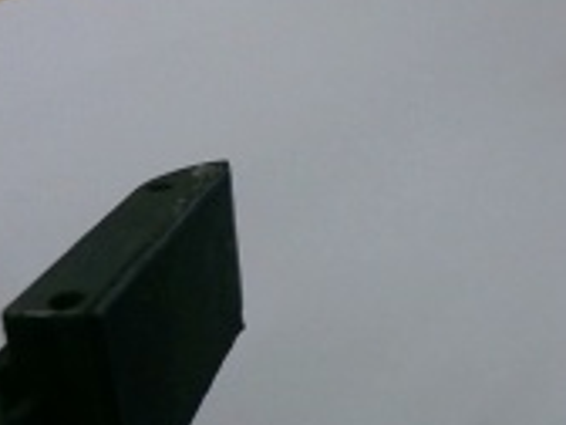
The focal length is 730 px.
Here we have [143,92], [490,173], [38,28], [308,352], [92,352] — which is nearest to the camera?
[92,352]

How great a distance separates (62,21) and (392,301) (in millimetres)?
270

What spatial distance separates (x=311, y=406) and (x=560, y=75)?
0.689 feet

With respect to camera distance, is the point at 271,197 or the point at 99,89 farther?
the point at 99,89

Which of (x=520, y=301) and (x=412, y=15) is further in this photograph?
(x=412, y=15)

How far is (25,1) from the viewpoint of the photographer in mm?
453

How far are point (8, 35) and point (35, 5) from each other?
0.033 meters

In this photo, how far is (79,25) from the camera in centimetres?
42.5

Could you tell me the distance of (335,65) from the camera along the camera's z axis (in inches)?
14.59

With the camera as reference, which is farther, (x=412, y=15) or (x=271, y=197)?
(x=412, y=15)

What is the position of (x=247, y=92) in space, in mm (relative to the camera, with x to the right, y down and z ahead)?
(-16, -58, 362)

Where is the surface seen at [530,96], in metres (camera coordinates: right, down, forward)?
(0.118, -0.055, 0.334)

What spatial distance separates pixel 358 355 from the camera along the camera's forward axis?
0.809 feet

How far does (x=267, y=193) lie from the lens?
1.011 ft

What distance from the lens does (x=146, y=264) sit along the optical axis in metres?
0.079

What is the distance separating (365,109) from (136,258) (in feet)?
0.895

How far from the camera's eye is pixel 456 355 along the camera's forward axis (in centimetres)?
24.0

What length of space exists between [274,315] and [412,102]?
133 mm

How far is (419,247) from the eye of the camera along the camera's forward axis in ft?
0.905

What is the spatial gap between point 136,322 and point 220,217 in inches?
0.92

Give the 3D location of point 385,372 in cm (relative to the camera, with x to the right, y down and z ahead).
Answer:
(3.4, 5.2, 24.1)

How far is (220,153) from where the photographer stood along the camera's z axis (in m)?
0.331

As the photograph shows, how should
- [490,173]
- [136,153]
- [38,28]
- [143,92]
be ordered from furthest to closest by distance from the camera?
[38,28] → [143,92] → [136,153] → [490,173]
